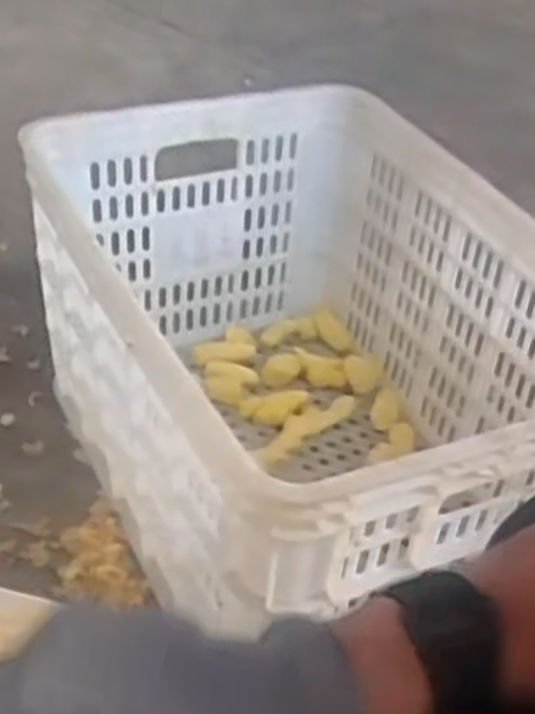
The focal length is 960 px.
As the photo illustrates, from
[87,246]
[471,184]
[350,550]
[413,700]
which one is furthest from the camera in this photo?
[471,184]

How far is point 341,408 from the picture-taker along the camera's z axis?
3.343 feet

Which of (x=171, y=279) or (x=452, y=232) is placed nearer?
(x=452, y=232)

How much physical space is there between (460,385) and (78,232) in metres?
0.407

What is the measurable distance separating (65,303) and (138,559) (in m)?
0.236

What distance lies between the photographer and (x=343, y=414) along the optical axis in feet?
3.336

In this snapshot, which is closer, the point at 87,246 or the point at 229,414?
the point at 87,246

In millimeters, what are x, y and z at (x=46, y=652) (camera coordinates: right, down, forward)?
(-58, 78, 248)

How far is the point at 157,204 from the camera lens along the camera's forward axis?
98.3 centimetres

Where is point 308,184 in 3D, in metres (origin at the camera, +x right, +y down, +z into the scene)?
(0.045, -0.184, 1.051)

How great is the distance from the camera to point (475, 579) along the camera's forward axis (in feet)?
0.943

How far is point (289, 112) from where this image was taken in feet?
3.283

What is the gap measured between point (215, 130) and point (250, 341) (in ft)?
0.789

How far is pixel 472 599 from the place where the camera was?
0.911 ft

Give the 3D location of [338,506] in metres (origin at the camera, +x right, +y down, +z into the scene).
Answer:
(0.041, 0.087, 0.552)

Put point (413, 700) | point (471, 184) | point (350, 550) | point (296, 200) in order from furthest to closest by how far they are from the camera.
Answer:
1. point (296, 200)
2. point (471, 184)
3. point (350, 550)
4. point (413, 700)

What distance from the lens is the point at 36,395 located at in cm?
102.2

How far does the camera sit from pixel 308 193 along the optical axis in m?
1.058

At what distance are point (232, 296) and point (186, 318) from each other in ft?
0.189

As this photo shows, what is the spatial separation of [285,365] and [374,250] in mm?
156

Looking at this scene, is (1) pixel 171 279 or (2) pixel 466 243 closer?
(2) pixel 466 243

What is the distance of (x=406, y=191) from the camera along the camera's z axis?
3.132 ft

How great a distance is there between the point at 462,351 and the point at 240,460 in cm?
43.3
